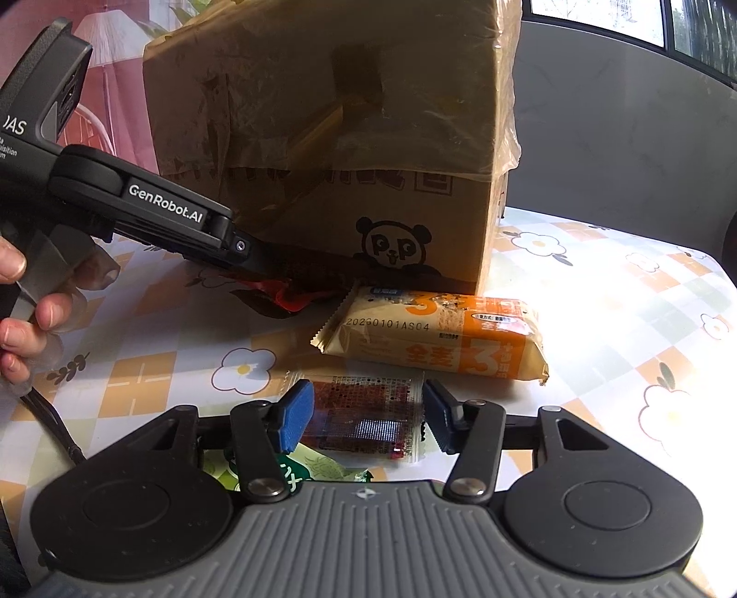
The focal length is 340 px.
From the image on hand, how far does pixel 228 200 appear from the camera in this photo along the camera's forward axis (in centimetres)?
23.0

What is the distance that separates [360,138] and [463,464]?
6.34 inches

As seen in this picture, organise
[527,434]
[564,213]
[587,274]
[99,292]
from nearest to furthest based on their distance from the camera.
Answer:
[527,434] < [587,274] < [99,292] < [564,213]

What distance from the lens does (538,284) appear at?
0.249 meters

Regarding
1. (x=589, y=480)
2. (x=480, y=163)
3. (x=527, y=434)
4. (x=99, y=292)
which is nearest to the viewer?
(x=589, y=480)

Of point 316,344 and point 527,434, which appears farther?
point 316,344

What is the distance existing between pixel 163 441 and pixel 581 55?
1.566m

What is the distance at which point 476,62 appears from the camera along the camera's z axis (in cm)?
12.3

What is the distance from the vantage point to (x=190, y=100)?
0.664 feet

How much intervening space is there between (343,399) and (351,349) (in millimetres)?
29

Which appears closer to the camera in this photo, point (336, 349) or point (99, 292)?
point (336, 349)

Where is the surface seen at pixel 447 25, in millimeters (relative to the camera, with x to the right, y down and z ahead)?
(38, -128, 116)

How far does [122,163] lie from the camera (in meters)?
0.099

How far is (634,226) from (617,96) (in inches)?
22.86

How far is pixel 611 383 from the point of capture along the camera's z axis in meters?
0.160

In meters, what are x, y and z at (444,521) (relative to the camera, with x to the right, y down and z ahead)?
(0.013, 0.036, 0.048)

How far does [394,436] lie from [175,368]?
145 millimetres

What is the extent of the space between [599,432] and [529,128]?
144.9 cm

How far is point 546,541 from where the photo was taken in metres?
0.039

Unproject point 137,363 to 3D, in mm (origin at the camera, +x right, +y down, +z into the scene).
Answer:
(-160, 41, 200)

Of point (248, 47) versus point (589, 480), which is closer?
point (589, 480)

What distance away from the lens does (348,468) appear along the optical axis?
13.8 cm

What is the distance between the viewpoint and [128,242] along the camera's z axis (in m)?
0.397
